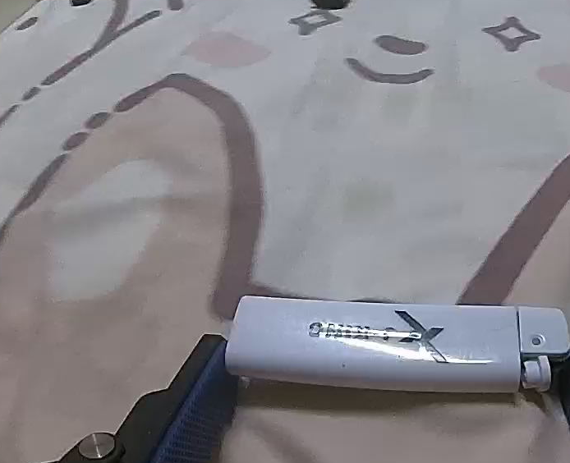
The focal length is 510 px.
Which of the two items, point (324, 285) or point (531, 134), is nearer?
point (324, 285)

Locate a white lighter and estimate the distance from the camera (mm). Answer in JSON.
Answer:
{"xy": [397, 342], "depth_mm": 106}

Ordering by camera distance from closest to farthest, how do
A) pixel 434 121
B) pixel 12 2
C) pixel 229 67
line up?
pixel 434 121, pixel 229 67, pixel 12 2

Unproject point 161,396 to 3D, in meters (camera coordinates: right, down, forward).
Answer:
(-0.026, 0.033, 0.097)

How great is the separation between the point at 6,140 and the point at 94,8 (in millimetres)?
161

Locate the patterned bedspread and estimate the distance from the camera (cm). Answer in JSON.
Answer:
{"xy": [397, 139], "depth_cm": 17.2}

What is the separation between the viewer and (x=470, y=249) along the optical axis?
0.444 ft

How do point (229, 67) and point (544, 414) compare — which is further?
point (229, 67)

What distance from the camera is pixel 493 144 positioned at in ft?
0.531

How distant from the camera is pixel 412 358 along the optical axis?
0.103 meters

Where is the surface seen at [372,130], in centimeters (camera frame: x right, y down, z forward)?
(3.1, -3.6, 17.8)

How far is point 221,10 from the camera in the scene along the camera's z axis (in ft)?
0.916

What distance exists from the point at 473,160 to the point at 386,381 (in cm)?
8.8

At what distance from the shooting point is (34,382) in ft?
0.428

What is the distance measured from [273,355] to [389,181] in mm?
74

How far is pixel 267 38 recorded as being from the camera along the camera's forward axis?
0.789 feet

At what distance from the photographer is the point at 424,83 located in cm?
19.3

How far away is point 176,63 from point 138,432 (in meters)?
0.194

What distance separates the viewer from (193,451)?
0.093 metres
